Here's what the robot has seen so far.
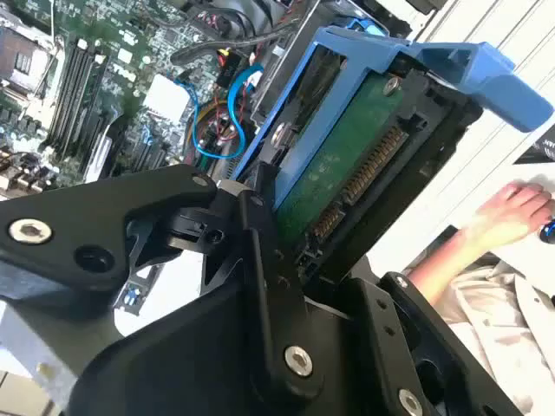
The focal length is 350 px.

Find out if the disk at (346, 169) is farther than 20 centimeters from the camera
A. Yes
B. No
B.
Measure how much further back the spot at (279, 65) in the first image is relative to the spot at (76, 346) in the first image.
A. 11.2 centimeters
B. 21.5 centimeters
B.
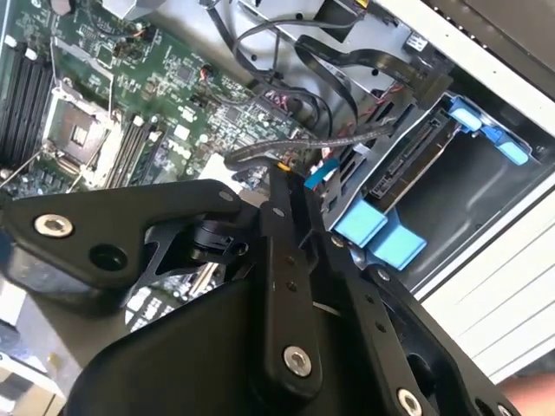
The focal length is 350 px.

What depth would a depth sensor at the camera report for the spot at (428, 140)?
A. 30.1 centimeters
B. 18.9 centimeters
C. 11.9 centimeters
B.
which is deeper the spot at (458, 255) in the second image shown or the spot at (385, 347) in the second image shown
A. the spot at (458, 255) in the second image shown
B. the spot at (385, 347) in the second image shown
A.
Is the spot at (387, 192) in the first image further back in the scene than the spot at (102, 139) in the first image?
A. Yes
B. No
B.
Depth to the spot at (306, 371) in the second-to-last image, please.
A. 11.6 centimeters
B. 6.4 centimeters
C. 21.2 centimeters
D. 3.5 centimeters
B.
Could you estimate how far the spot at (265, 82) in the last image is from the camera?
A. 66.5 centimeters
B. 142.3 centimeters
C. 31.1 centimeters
C.
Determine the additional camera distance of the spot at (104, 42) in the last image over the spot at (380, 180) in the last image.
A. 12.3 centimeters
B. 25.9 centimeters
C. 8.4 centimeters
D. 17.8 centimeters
A.
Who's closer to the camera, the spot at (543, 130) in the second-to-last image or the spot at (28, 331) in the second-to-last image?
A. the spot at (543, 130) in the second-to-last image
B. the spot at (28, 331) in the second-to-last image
B.
